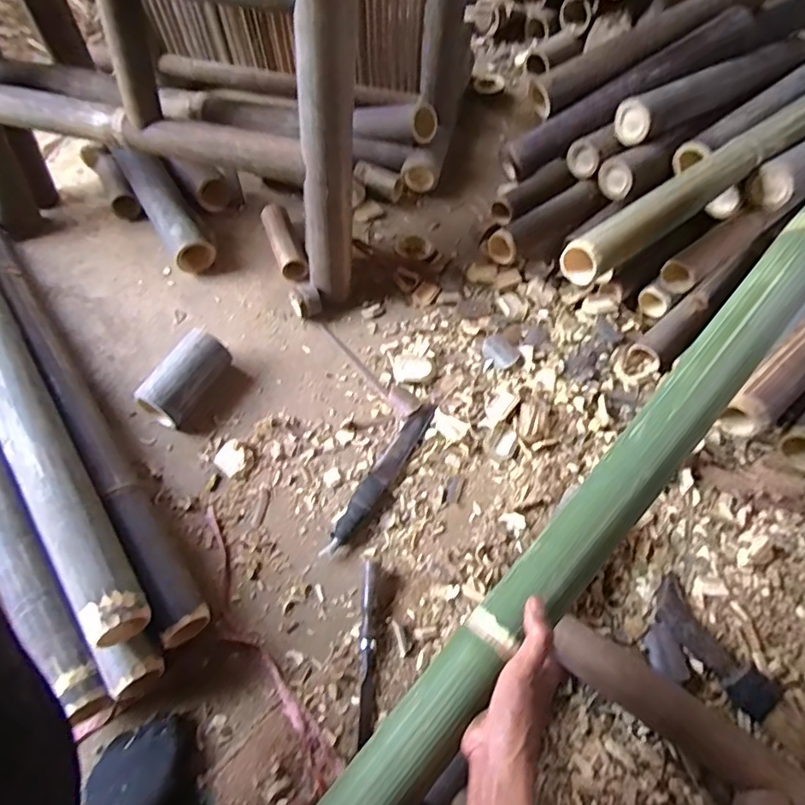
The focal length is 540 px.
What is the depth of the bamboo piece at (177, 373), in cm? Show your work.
Edge pixels: (218, 339), (152, 416)
True span ≈ 15.8 cm
Span in pixels = √((218 - 152)² + (416 - 339)²) = 101 px
Distance = focal length × true span / span in pixels = 540 × 15.8 / 101 = 84.5 cm
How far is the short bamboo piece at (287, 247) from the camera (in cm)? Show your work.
Edge pixels: (269, 204), (300, 281)
True span ≈ 15.4 cm
Span in pixels = √((300 - 269)² + (281 - 204)²) = 83 px
Distance = focal length × true span / span in pixels = 540 × 15.4 / 83 = 100.2 cm
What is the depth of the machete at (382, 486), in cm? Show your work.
Edge pixels: (433, 405), (323, 555)
True span ≈ 27.6 cm
Span in pixels = √((433 - 323)² + (555 - 405)²) = 186 px
Distance = focal length × true span / span in pixels = 540 × 27.6 / 186 = 80.1 cm
